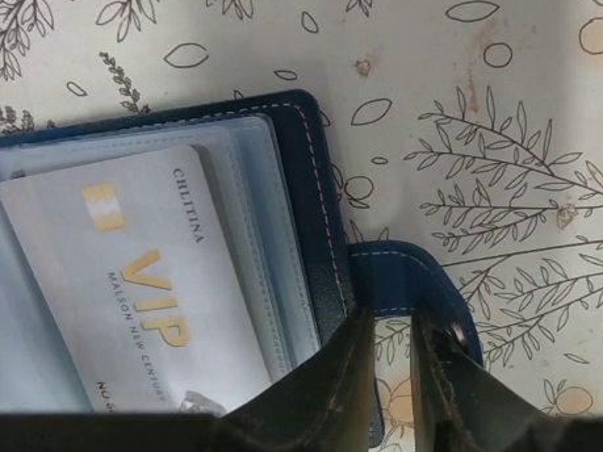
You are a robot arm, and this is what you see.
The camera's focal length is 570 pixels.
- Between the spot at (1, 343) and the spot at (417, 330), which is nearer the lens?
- the spot at (417, 330)
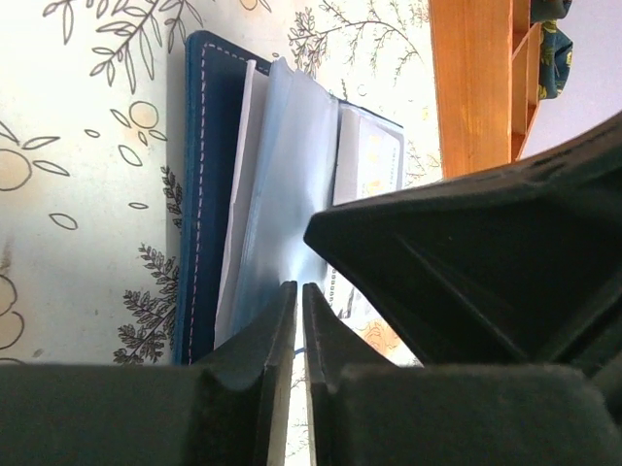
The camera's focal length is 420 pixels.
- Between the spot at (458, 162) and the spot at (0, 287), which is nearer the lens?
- the spot at (0, 287)
